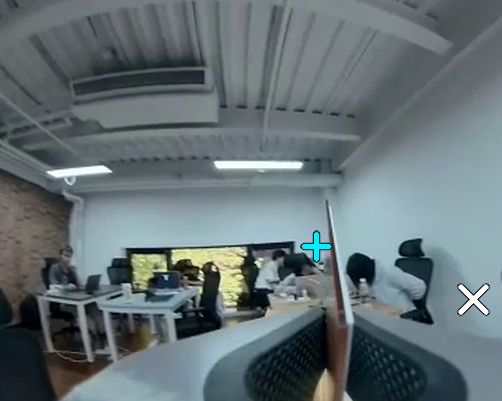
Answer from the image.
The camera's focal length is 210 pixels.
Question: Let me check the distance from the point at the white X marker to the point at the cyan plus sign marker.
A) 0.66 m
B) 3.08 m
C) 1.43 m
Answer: B) 3.08 m

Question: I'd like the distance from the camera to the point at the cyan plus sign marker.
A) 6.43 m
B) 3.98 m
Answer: B) 3.98 m

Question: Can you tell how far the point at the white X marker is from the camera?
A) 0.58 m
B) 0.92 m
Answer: B) 0.92 m

